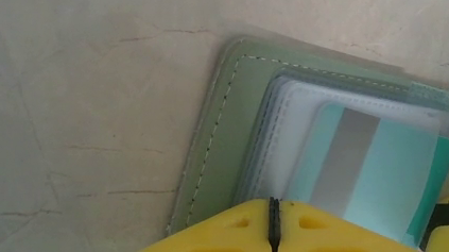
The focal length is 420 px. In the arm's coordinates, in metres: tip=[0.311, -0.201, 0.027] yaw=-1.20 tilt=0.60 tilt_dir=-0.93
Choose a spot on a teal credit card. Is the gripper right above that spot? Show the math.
Teal credit card: at (370, 170)
Going straight down, the gripper lands at: (251, 200)
Error right in the image: about 0.032 m
Error up in the image: about 0.002 m
Image right, in the arm's axes = (cos(yaw), sin(yaw)) = (cos(-1.20), sin(-1.20)) = (0.362, -0.932)
Image up, in the arm's axes = (-sin(yaw), cos(yaw)) = (0.932, 0.362)
Move = error right * image right + error up * image up = 0.032 * (0.362, -0.932) + 0.002 * (0.932, 0.362) = (0.013, -0.029) m
Goal = tip + move = (0.311, -0.201) + (0.013, -0.029) = (0.324, -0.230) m
Distance to move = sqrt(0.013^2 + (-0.029)^2) = 0.032 m
Lined up (within 0.02 m)? 0.032 >= 0.02, so no
